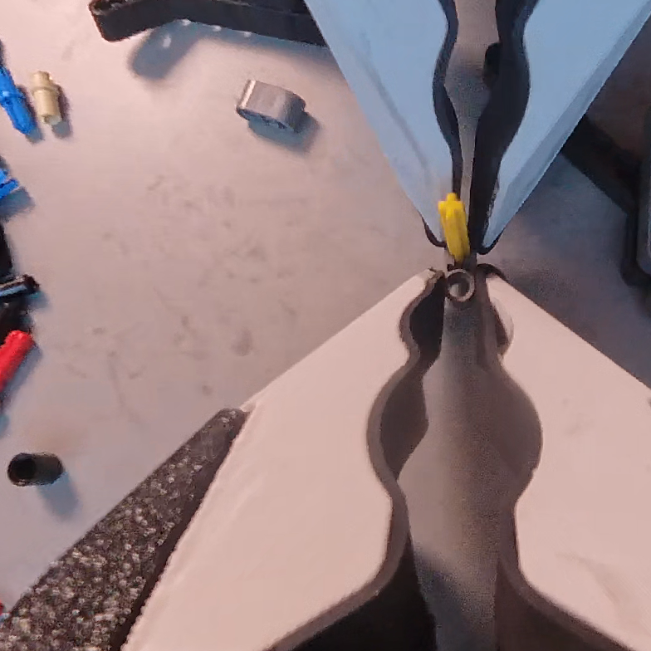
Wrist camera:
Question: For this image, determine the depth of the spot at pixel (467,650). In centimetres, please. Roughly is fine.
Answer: about 14 cm

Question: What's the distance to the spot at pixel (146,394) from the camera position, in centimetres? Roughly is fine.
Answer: about 17 cm

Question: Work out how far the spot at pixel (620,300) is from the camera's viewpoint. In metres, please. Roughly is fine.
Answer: about 0.15 m

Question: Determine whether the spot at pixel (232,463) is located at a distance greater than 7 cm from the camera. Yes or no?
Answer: yes

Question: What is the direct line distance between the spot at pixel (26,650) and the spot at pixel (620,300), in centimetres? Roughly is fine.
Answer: about 13 cm

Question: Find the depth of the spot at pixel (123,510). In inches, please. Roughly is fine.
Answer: about 3 in

